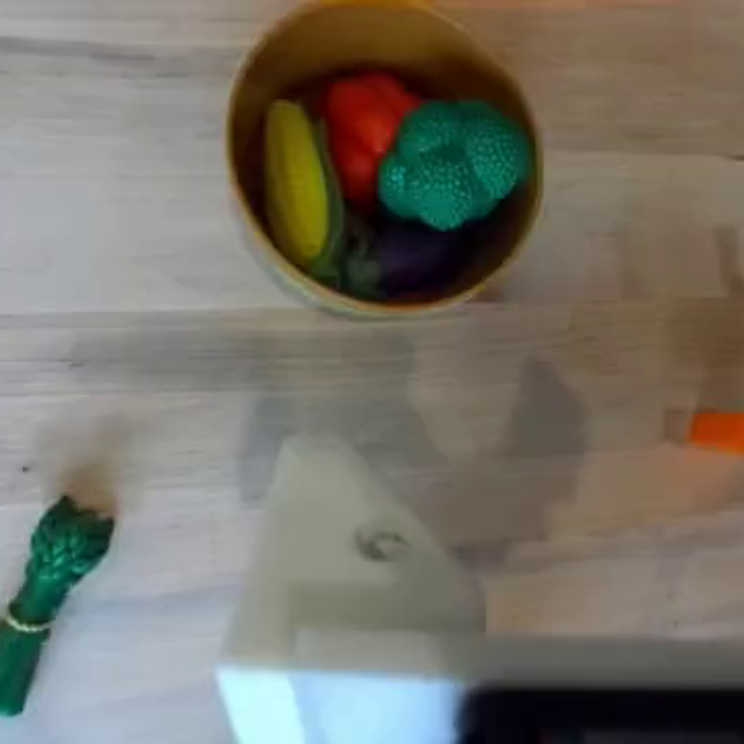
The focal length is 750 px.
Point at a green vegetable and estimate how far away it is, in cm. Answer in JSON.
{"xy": [455, 166], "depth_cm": 34.2}
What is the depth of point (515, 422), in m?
0.445
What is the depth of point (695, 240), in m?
0.498
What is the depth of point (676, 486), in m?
0.471
